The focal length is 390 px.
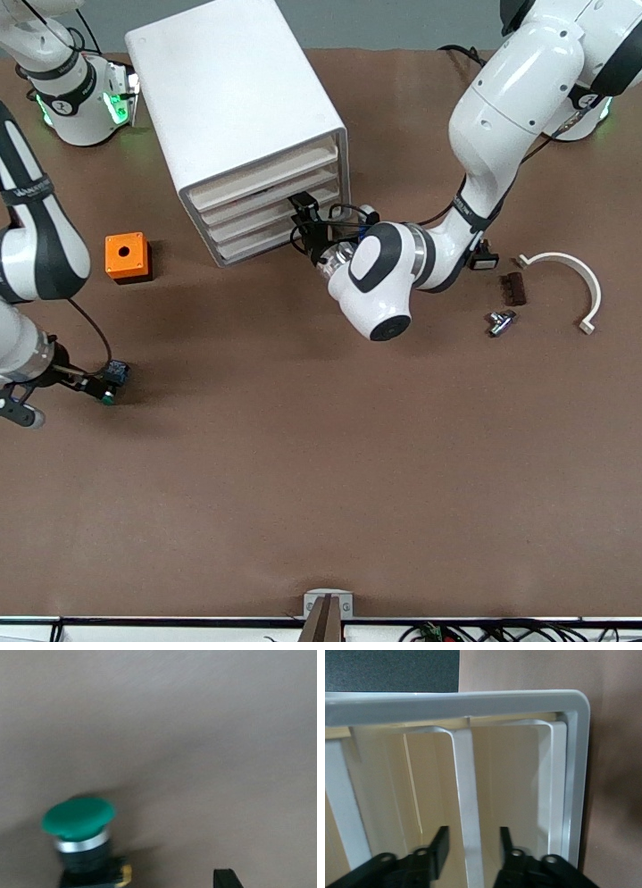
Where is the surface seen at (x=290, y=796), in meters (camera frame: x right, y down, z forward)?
(0.073, 0.015, 0.226)

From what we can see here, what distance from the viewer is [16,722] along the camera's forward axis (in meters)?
0.209

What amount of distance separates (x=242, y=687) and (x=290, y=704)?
0.091 ft

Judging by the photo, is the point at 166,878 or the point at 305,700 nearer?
the point at 305,700

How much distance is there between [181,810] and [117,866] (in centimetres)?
4.8

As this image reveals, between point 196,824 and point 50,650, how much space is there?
126 millimetres

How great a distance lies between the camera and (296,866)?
23.6 centimetres

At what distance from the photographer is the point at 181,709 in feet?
0.695

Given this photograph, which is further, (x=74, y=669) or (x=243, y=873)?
(x=243, y=873)

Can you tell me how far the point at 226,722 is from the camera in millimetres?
215

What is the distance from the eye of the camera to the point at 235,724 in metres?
0.215

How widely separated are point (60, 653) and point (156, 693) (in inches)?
2.20

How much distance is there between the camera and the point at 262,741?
218mm

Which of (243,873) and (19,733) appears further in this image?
(243,873)

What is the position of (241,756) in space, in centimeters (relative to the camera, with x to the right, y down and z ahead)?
(4.5, -0.7, 22.0)

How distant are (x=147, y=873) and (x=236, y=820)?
6.0cm

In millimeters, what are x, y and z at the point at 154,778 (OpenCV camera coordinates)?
(-2, 5, 220)

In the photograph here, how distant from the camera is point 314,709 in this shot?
21.5cm

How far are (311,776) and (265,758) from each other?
0.093 feet

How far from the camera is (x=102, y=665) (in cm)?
20.4

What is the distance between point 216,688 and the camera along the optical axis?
0.210m
